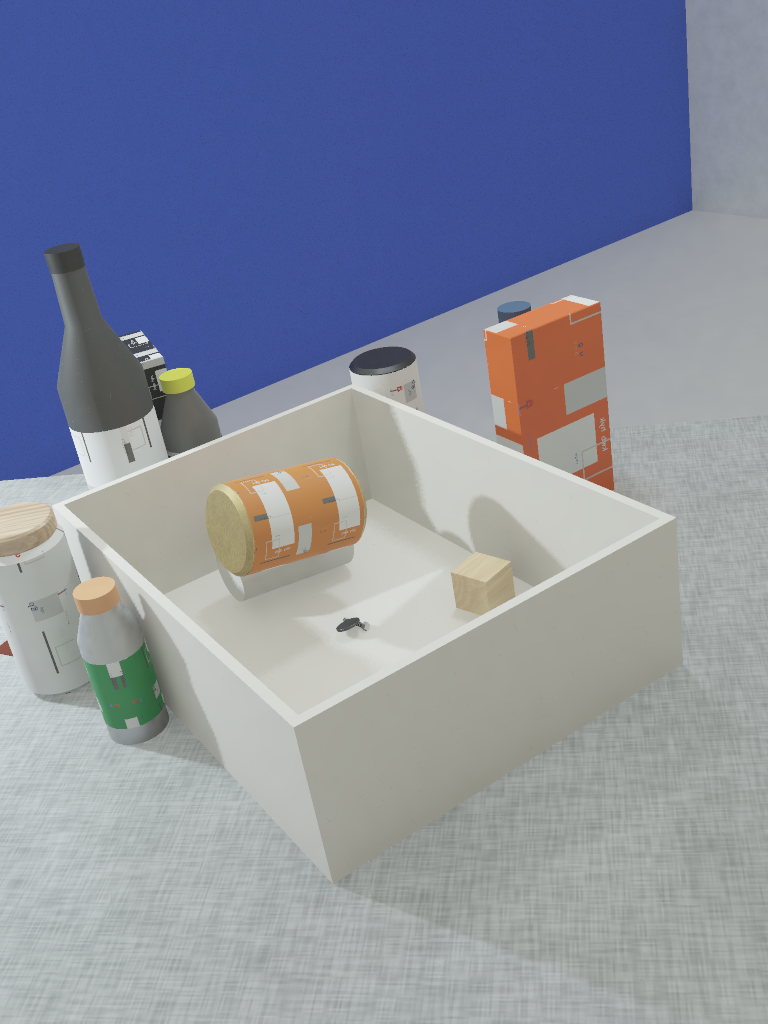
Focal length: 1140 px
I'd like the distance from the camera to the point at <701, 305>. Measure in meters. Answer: about 3.842 m
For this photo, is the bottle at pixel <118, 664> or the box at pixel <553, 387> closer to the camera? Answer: the bottle
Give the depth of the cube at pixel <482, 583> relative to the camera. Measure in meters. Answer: about 0.882 m
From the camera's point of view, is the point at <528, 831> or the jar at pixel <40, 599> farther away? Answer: the jar at pixel <40, 599>
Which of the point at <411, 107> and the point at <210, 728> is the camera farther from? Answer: the point at <411, 107>
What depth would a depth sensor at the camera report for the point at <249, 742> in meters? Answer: about 0.713 m
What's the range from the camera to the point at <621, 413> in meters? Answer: about 3.194 m
